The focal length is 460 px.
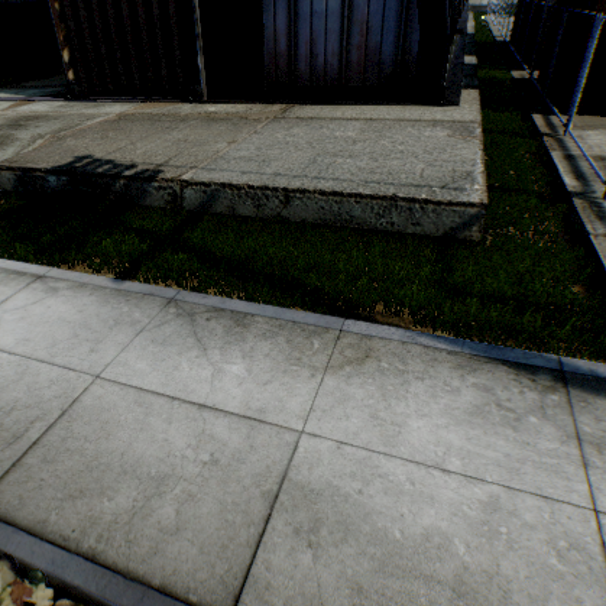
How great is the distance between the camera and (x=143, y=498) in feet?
9.78

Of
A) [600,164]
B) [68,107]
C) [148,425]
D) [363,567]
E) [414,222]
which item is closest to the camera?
[363,567]

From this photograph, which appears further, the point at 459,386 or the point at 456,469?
the point at 459,386

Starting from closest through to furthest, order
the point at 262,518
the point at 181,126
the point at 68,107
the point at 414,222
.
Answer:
1. the point at 262,518
2. the point at 414,222
3. the point at 181,126
4. the point at 68,107

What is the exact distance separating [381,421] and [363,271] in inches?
95.3

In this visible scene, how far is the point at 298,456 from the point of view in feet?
10.9

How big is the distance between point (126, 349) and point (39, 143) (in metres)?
7.65

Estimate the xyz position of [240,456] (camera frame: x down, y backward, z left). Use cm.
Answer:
(109, -330, 46)

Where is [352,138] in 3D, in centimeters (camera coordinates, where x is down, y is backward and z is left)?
(-308, -874, -86)

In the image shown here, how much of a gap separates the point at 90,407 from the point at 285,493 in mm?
1759

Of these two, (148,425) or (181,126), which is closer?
(148,425)

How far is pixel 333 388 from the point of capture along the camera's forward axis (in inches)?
154

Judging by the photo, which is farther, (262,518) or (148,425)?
(148,425)

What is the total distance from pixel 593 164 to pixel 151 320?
7.58m

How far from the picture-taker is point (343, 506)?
3.02 metres

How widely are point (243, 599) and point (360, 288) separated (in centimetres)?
342

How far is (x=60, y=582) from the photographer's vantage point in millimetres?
2602

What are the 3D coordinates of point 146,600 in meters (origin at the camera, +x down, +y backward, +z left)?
(1.63, -2.48, 0.86)

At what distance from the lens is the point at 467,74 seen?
14860mm

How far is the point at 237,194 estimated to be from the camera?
680 centimetres

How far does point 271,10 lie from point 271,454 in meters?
11.2

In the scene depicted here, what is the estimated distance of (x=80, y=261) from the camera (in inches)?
240

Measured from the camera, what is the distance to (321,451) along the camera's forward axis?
3362 mm
